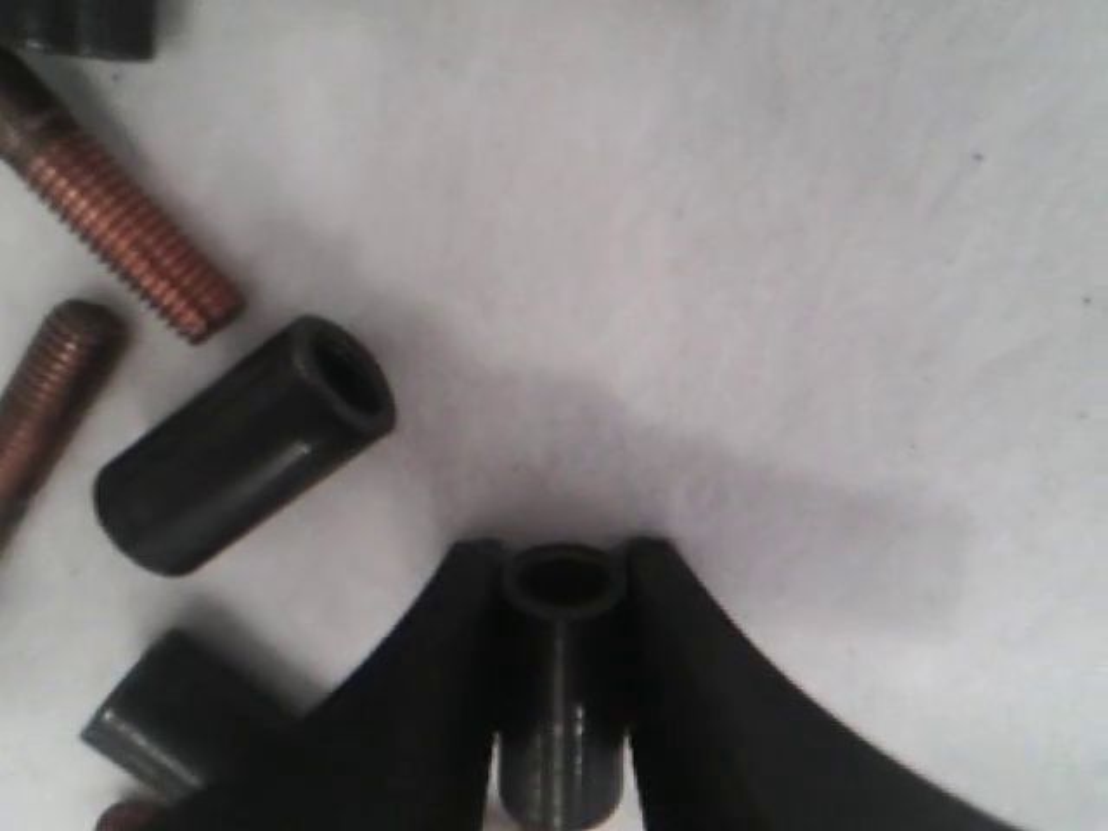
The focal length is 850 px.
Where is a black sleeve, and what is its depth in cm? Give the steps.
Pixel: (565, 729)
Opposite edges: (502, 688), (625, 688)
Apparent size = 625 - 502 = 123 px
Physical size: about 1.5 cm
Distance from the camera = focal length * physical size / apparent size = 850 * 1.5 / 123 = 10.4 cm
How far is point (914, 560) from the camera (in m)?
0.11
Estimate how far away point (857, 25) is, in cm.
9.7
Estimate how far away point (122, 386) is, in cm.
12.2
